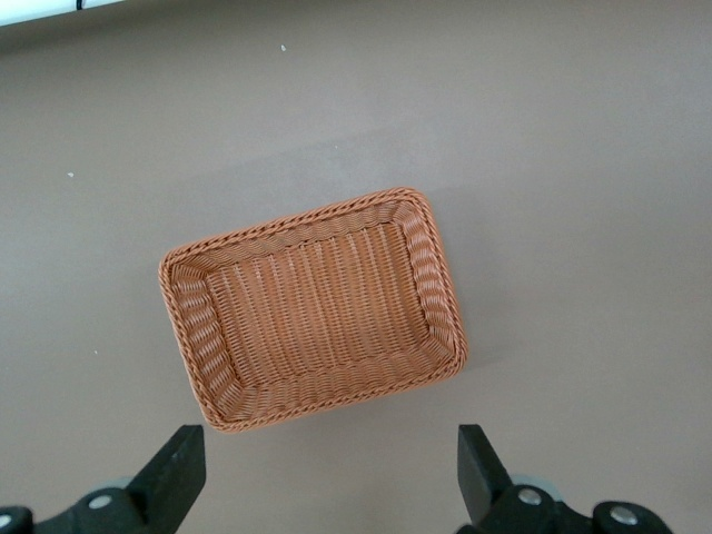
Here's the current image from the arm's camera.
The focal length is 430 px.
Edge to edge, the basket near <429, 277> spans 24cm.
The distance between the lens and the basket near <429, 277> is 54cm.
